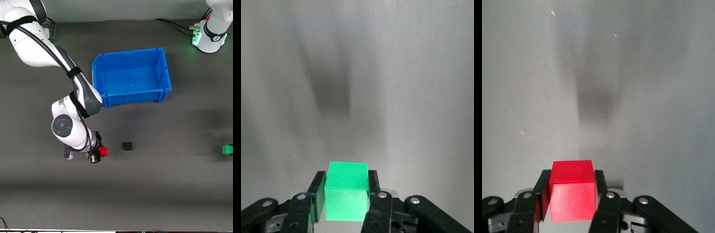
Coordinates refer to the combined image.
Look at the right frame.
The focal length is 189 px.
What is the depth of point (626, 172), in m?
0.26
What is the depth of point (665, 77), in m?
0.21
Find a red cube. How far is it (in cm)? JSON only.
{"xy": [571, 191], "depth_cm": 13.3}
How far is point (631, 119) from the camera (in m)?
0.23
